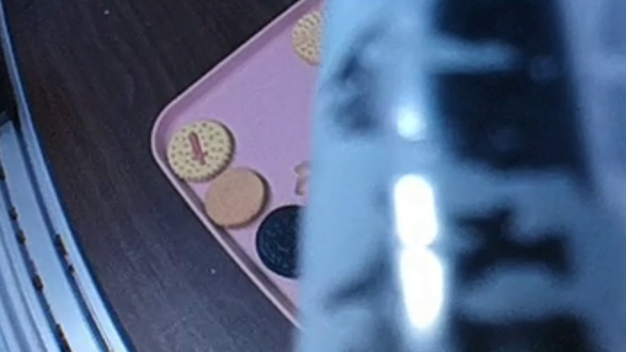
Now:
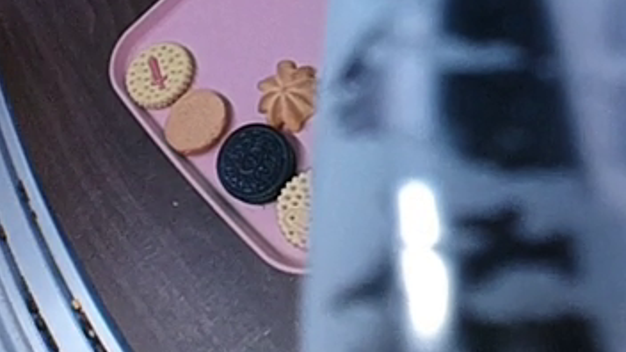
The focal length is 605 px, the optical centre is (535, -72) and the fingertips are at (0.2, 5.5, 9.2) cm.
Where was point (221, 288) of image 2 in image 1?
out of view
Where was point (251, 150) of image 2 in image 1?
[289, 229]
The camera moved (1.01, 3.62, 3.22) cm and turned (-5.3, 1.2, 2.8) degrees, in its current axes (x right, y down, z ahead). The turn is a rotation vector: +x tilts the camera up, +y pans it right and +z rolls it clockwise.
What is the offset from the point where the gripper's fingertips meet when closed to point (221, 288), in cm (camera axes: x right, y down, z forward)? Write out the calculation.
Match in image 1: out of view, so can't triangulate
Depth ≈ 24.9 cm
Right of the camera ≈ -16.5 cm
Down from the camera ≈ 19.0 cm
Offset = (right, down, depth) - fingertips = (-16.5, 19.0, 24.9) - (0.2, 5.5, 9.2) = (-16.7, 13.5, 15.7) cm
Would the fingertips close on that exact spot? no
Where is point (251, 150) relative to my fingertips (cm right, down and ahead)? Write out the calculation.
Match in image 1: (289, 229)
Lens distortion: noticeable, but triangulation still works here
Corrected for the turn = (289, 229) rotated by (5.3, -1.2, -2.8) degrees = (298, 176)
Shift in x = 298 - 251 = 47 px
Pixels from centre = 298 - 535 = -237 px
Depth = (focal length · move right - pixels from centre · move ahead) / shift = (605 · 1.01 - (-237) · 3.22) / 47 = (611.05 - (-763.14)) / 47 = 1374.19 / 47 = 29.2 cm
Right of the camera ≈ -15.7 cm
Down from the camera ≈ 12.2 cm
Offset = (right, down, depth) - fingertips = (-15.7, 12.2, 29.2) - (0.2, 5.5, 9.2) = (-15.9, 6.7, 20.0) cm
Would the fingertips close on that exact spot? no
